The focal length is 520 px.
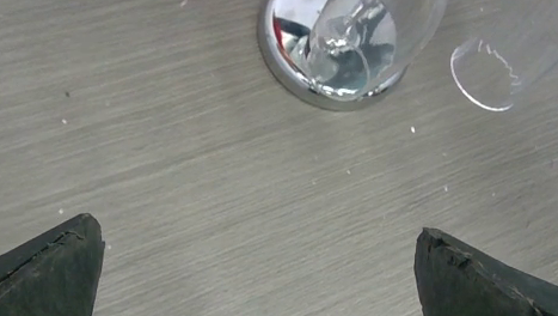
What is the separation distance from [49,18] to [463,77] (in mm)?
390

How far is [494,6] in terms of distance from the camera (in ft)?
1.85

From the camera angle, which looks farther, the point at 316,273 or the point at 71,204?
the point at 316,273

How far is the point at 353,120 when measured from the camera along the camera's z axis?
47.7 centimetres

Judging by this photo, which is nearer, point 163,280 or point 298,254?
point 163,280

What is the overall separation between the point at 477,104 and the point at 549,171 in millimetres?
97

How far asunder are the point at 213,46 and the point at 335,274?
22.7cm

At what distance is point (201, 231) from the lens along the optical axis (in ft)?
1.35

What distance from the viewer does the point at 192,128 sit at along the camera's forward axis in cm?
43.6

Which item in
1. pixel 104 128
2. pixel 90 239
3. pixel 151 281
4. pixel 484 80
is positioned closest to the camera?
pixel 90 239

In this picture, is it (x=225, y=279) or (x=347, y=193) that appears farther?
(x=347, y=193)

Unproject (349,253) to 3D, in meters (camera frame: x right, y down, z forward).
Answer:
(0.059, 0.081, 0.435)

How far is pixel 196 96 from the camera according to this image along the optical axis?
17.58 inches

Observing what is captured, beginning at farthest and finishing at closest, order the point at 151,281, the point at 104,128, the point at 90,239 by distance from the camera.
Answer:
the point at 104,128, the point at 151,281, the point at 90,239

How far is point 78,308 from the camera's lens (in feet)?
0.42

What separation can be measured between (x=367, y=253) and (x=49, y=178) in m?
0.27

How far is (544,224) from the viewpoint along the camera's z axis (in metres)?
0.49

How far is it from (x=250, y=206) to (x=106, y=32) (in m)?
0.19

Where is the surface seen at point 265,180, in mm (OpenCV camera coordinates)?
(-11, 19, 438)

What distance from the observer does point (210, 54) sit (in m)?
0.46

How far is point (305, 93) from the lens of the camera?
465 mm

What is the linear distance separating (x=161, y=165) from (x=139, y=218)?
0.05 metres

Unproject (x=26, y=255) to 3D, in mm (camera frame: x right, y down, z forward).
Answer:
(-55, 21, 111)
